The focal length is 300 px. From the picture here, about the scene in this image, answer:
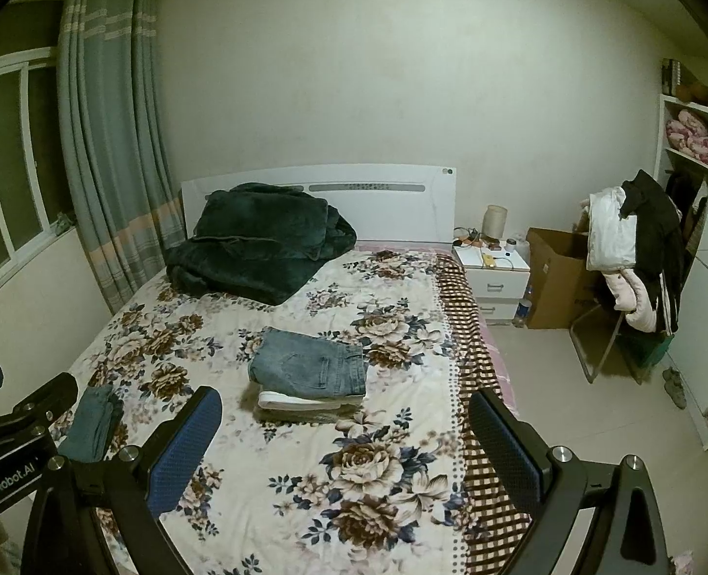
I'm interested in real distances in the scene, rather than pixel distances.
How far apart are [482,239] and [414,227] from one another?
48.1 centimetres

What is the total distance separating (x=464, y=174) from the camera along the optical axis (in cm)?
166.1

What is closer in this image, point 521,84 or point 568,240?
point 521,84

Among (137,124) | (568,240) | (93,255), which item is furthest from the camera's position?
(568,240)

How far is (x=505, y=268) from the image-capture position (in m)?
1.568

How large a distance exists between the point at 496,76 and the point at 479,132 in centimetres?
39.4

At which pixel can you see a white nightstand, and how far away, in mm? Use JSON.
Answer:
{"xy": [493, 275], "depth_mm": 1595}

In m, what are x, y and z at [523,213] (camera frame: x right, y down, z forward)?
(1.143, -0.512, 1.748)

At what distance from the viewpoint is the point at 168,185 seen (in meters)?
1.687

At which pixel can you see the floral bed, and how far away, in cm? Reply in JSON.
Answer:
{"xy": [298, 484], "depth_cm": 61.0}

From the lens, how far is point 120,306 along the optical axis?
1369 mm

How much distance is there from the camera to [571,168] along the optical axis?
151.6 cm

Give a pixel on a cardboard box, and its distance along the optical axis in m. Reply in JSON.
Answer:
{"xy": [556, 279], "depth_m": 1.543}

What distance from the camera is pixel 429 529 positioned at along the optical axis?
19.60 inches

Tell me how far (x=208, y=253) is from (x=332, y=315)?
691 millimetres

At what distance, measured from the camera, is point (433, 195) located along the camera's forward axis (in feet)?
5.570

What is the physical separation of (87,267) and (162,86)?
1.295 m

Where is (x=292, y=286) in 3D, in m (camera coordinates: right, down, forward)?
(-0.275, -0.004, 1.332)

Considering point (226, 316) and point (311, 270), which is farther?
point (311, 270)

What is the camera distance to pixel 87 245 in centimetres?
110.2
